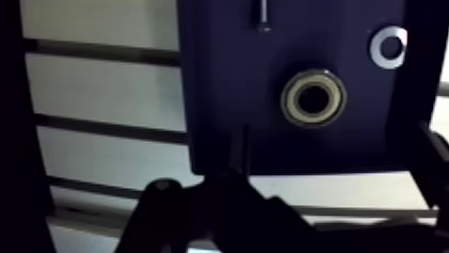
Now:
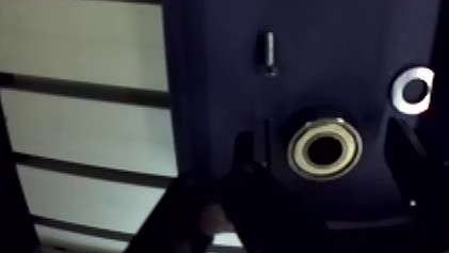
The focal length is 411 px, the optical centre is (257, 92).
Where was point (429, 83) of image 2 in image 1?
[403, 41]
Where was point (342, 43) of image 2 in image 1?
[325, 5]
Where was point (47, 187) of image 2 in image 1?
[65, 148]
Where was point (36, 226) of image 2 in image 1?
[52, 188]
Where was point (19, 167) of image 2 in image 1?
[39, 128]
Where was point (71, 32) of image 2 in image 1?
[94, 0]
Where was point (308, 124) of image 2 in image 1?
[298, 74]
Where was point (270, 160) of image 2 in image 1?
[266, 111]
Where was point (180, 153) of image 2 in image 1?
[188, 98]
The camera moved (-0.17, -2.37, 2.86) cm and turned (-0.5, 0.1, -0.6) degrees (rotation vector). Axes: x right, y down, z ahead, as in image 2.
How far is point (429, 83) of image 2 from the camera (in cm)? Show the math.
Match in image 1: (403, 41)
Lens distortion: too large to triangulate
Depth ≈ 17.3 cm
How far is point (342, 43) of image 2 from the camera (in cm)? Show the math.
Match in image 1: (325, 5)
Lens distortion: small
Without the rotation = (325, 5) rotated by (0.5, -0.1, 0.6) degrees = (325, 2)
Disparity in y = 2 − 43 = -41 px
Pixels from centre = 2 − 92 = -90 px
Depth = (focal length × move down − pixels from centre × move ahead) ÷ disparity = (411 × (-2.37) − (-90) × 2.86) ÷ (-41) = (-974.07 − (-257.4)) ÷ (-41) = -716.67 ÷ (-41) = 17.5 cm
